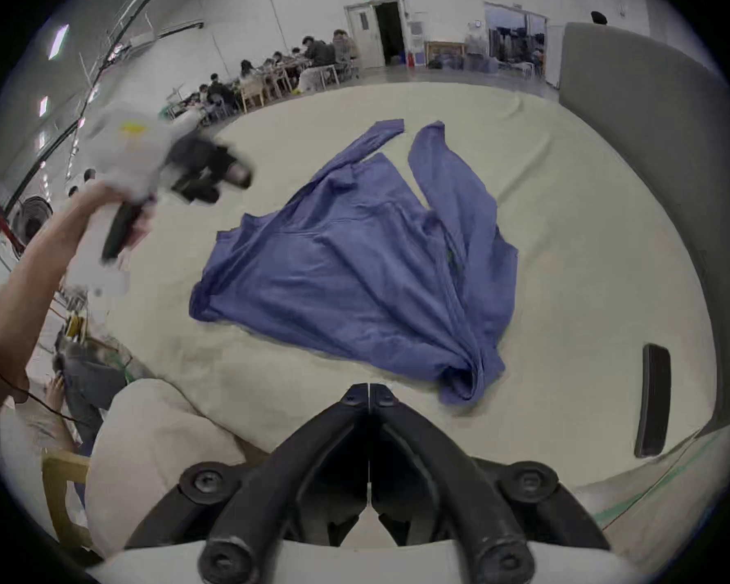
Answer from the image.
> which of the surface at (397,257) and the surface at (466,307) does the camera see from farther away
The surface at (397,257).
> farther from camera: the surface at (323,121) than the surface at (416,244)? True or false?
True.
> How far does the camera sit from the surface at (532,177)? In centimeters, please.
33.0 cm.
> The surface at (424,141) — depth? In centimeters, please.
40.2 cm.
> Find out if the surface at (321,138) is farther than 100 cm from the camera
True or false?
False.
> Tell me how far it is between the surface at (466,307) and the surface at (397,257). In centimeters, please.
10.2 cm.
